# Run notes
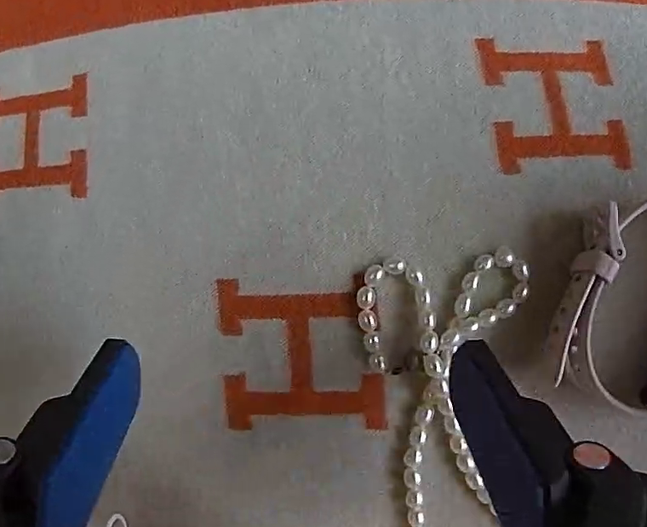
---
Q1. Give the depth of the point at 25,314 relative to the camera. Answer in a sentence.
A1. The point at 25,314 appears at a camera distance of 15.4 cm.

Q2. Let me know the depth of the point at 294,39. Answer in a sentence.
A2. Seen from the camera, the point at 294,39 lies at a depth of 15.2 cm.

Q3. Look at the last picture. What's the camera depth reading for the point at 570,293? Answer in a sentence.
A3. In camera coordinates, the point at 570,293 has a depth of 13.1 cm.

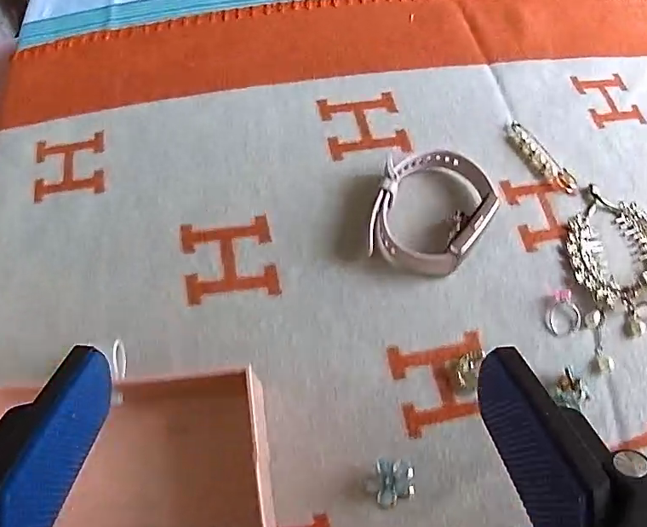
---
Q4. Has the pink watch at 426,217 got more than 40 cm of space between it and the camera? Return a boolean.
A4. False

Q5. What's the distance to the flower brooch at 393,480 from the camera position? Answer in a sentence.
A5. Along the camera's viewing axis, the flower brooch at 393,480 is 21.7 cm out.

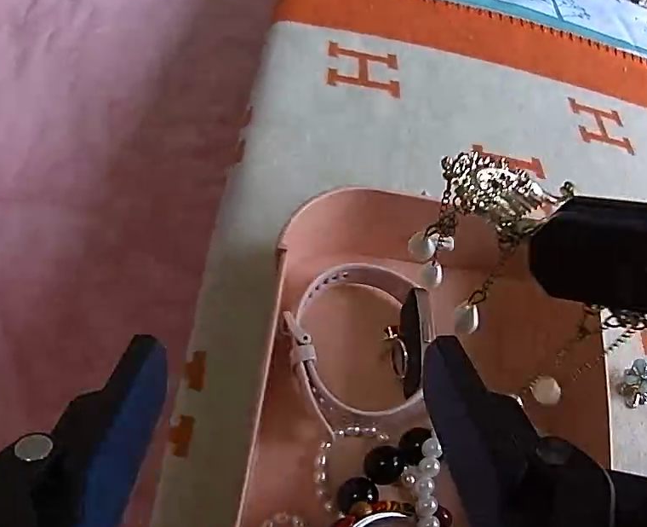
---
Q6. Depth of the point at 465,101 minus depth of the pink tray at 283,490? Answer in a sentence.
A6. From the viewpoint, the point at 465,101 is farther than the pink tray at 283,490 by approximately 12.8 cm.

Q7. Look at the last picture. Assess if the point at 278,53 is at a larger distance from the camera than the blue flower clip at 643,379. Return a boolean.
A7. True

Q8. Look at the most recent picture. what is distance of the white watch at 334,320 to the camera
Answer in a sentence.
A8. The white watch at 334,320 sits 22.1 cm from the camera.

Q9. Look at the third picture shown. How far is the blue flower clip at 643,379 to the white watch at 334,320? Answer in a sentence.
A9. The blue flower clip at 643,379 and the white watch at 334,320 are 15.7 cm apart.

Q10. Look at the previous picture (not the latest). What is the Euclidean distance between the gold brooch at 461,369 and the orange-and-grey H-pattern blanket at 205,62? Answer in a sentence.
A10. The real-world distance between the gold brooch at 461,369 and the orange-and-grey H-pattern blanket at 205,62 is approximately 23.5 cm.

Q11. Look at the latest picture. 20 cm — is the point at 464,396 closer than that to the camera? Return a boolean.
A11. True

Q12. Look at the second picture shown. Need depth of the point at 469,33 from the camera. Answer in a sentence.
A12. Looking through the camera, the point at 469,33 is about 32.2 cm away.

